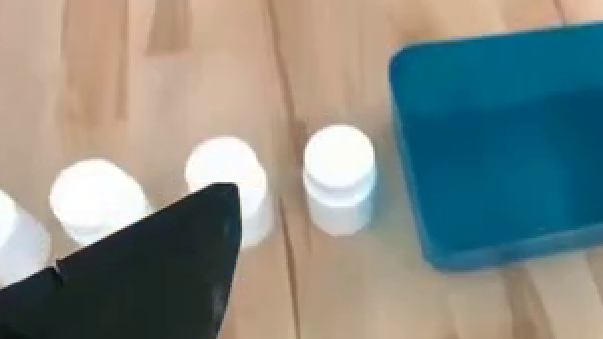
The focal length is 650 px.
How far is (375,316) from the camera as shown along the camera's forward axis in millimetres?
378

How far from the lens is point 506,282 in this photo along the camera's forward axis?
14.84 inches

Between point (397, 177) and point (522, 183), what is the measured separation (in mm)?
81

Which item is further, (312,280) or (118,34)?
(118,34)

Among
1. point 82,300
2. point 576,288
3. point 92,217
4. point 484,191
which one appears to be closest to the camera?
point 82,300

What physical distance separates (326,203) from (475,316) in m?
0.110

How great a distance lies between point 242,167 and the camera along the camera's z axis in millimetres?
343

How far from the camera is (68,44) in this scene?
469mm

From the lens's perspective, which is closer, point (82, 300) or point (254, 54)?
point (82, 300)

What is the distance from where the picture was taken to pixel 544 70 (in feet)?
1.322

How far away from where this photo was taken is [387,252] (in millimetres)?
392

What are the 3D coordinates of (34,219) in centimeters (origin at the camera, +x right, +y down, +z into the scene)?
(-15.3, 2.7, 41.6)

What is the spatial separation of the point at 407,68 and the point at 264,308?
161mm

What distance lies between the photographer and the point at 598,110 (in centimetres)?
42.1

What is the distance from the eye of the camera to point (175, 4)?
1.573ft

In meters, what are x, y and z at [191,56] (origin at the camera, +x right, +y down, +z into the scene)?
(-0.074, -0.079, 0.460)

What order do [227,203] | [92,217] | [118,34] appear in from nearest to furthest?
1. [227,203]
2. [92,217]
3. [118,34]

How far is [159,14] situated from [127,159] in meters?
0.114

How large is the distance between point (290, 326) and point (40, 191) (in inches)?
6.83

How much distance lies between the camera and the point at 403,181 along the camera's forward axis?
411mm

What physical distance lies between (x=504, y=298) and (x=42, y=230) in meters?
0.269

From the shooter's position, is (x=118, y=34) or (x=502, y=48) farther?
(x=118, y=34)

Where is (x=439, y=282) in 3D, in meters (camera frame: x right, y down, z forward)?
(0.082, 0.067, 0.382)
